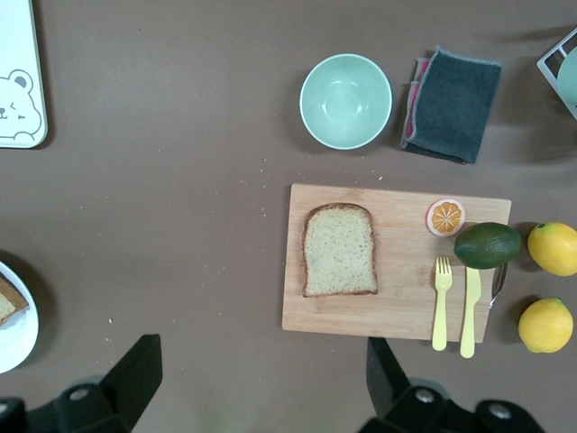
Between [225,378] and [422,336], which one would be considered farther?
[225,378]

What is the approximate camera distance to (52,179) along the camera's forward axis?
539mm

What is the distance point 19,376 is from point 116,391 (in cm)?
69.7

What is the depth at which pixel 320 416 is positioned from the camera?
614 mm

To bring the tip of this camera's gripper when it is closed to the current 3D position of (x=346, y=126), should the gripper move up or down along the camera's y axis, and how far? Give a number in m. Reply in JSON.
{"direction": "up", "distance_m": 0.188}

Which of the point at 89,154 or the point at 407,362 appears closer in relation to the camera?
the point at 89,154

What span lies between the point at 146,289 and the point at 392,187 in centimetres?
42.7

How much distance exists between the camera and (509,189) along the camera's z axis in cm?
52.1

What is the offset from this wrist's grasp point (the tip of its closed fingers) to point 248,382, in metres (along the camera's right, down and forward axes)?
(-0.063, 0.228, 0.441)

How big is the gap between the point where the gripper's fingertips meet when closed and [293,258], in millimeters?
378

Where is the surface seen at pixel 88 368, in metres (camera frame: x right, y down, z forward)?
(-0.356, 0.265, 0.609)

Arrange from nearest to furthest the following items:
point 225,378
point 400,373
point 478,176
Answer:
point 400,373
point 478,176
point 225,378

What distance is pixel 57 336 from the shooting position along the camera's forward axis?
597mm

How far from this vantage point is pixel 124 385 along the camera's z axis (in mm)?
117

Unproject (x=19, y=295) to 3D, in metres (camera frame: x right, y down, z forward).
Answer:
(-0.425, 0.121, 0.541)

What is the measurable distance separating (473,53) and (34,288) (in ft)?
2.539

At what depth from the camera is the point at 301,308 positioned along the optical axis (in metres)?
0.558

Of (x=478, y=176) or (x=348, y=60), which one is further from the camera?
(x=478, y=176)

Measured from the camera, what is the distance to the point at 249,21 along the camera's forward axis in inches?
19.00

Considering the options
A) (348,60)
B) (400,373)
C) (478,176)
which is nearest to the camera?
(400,373)

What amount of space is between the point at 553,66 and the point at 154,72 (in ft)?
1.841

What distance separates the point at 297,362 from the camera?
0.593m

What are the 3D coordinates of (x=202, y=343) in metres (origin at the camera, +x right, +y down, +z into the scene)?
(-0.150, 0.213, 0.591)

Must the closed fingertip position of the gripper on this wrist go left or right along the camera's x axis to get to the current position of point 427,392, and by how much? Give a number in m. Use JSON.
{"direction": "right", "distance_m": 0.052}

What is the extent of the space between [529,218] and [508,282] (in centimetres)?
10.6

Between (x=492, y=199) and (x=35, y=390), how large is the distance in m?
0.835

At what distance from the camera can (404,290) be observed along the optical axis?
546 mm
